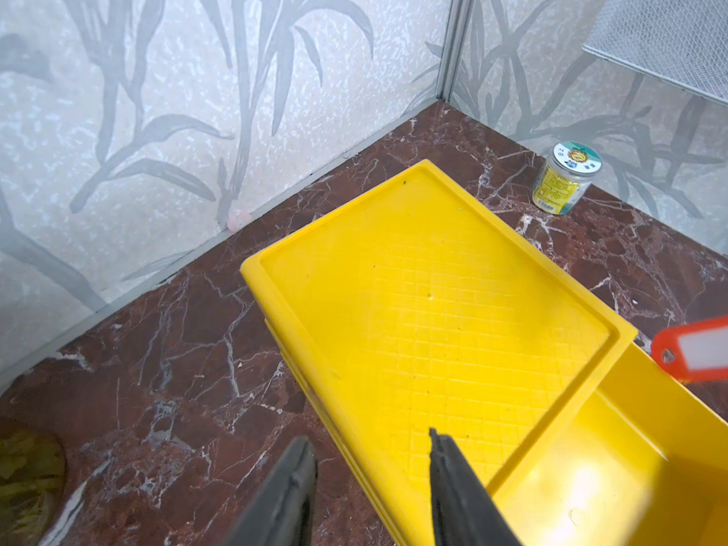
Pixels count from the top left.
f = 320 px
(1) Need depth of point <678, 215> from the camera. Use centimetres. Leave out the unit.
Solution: 60.5
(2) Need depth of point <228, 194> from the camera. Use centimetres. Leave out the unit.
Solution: 52.8
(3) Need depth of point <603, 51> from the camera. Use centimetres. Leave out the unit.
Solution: 46.2
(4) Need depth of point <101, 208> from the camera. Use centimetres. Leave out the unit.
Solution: 40.4
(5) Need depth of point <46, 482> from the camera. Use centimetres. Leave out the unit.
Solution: 33.4
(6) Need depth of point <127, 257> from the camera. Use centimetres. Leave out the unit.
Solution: 46.2
